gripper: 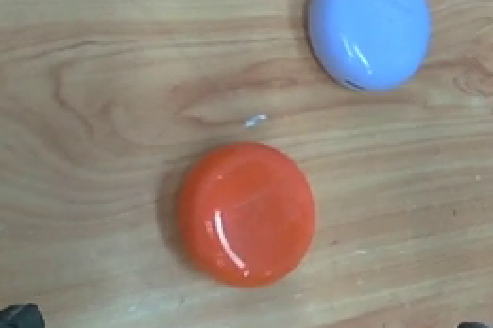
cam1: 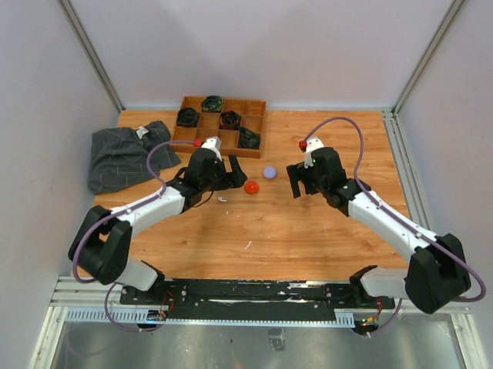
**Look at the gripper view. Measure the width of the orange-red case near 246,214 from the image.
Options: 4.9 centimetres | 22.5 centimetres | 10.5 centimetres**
4.9 centimetres

